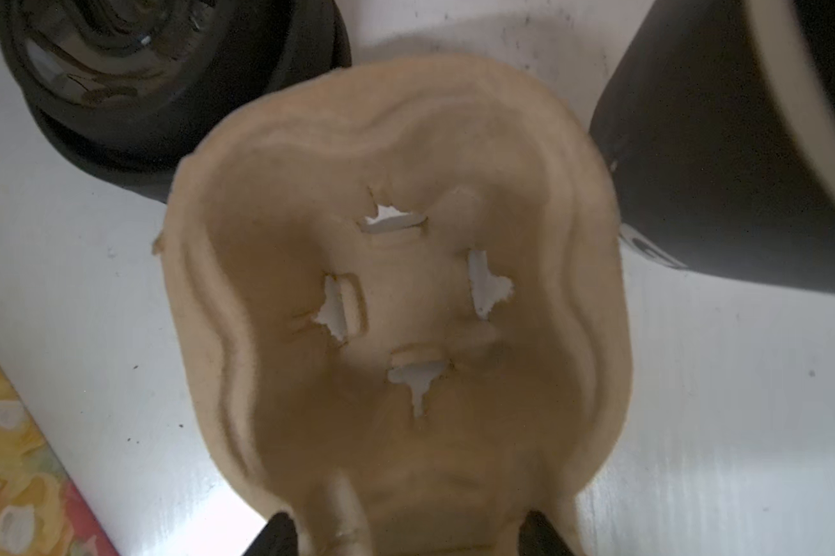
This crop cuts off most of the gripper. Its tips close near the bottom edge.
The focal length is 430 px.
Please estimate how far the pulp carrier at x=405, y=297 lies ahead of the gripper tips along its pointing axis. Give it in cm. Approximately 6.3 cm.
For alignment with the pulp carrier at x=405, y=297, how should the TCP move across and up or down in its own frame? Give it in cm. Right 0.1 cm, up 2.5 cm.
